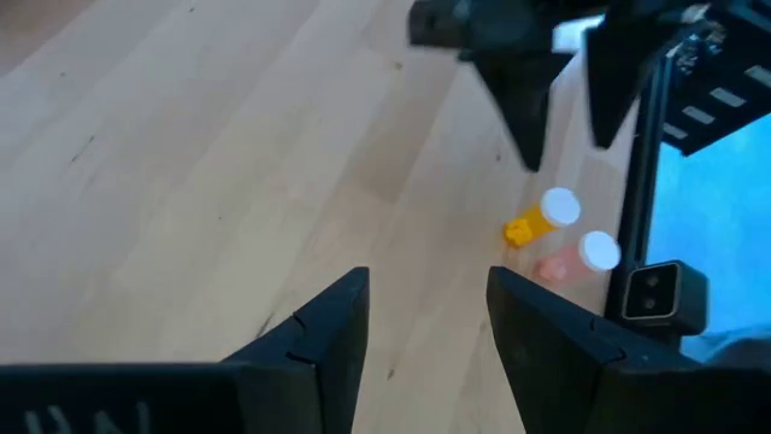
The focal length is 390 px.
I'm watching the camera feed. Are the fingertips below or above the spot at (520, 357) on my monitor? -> above
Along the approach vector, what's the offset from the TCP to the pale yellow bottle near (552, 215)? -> 15.4 cm
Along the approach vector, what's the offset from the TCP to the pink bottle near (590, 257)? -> 14.0 cm
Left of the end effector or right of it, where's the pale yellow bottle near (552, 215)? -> right
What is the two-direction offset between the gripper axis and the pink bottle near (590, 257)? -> 12.5 cm to the right, 5.6 cm down
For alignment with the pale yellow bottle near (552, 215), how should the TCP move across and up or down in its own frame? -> 10.1 cm to the right, 3.2 cm down
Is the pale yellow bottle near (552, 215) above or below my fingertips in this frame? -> above
